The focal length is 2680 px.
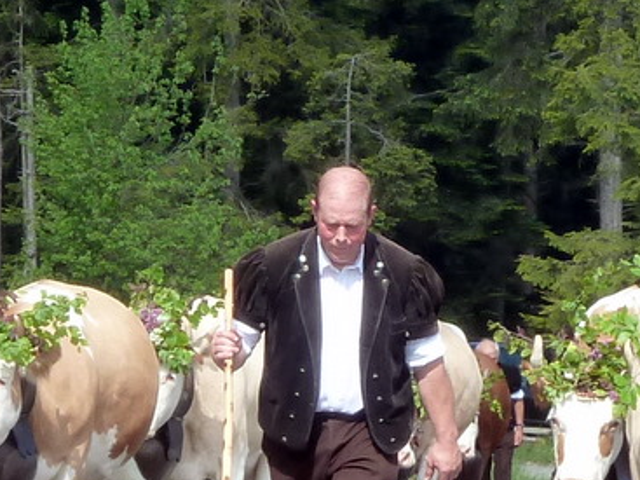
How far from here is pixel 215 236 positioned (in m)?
44.3

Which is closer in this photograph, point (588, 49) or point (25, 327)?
point (25, 327)

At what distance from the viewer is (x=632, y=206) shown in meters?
47.5

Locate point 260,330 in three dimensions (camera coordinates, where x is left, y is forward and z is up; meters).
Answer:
(0.24, 10.81, -0.37)

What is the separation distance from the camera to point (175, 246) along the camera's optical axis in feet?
144

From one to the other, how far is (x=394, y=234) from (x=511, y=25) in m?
6.40

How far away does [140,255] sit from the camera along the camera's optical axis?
144 ft

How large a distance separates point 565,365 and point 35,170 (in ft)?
117

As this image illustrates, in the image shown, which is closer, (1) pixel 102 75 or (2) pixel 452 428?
(2) pixel 452 428

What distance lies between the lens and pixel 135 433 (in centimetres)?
1717

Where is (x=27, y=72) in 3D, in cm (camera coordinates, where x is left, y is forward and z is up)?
(584, 5339, 334)

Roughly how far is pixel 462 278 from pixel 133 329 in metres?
42.0

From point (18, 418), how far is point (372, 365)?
564 centimetres

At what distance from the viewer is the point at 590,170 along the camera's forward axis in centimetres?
5947

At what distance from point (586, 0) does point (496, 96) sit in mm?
7691

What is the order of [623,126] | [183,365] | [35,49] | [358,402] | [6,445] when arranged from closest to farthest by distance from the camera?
[358,402] < [6,445] < [183,365] < [623,126] < [35,49]

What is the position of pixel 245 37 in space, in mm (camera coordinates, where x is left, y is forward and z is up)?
(1503, 53861, 4047)

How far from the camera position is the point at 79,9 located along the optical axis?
57922 mm

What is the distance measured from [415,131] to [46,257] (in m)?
13.7

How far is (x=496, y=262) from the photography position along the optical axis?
5976 centimetres

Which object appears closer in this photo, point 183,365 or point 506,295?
point 183,365

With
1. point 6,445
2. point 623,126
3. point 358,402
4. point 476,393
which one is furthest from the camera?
point 623,126

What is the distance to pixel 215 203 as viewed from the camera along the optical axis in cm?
4567
